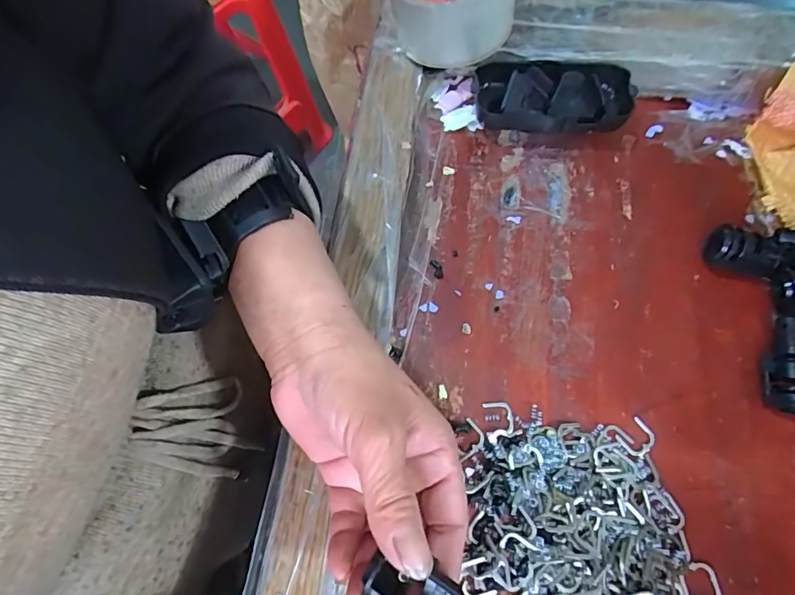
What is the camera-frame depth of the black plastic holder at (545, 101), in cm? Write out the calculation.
Edge pixels: (475, 96), (634, 96)
True span parallel to the image plane ≈ 11.7 cm
Span in the image = 634 - 475 = 159 px
Focal length ≈ 460 px
Distance = focal length * true span / span in the image = 460 * 11.7 / 159 = 33.8 cm
